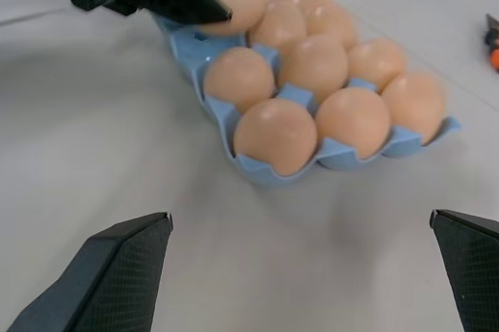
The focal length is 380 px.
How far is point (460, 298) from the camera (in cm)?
8.9
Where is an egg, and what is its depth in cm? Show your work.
Pixel: (275, 133)
Endpoints: (242, 117), (314, 150)
Size in the image = √((314 - 242)² + (150 - 117)²) = 79 px
Real size ≈ 4.0 cm
Depth = focal length × real size / size in the image = 380 × 4.0 / 79 = 19.2 cm
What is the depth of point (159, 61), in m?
0.285
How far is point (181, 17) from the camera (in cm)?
22.2
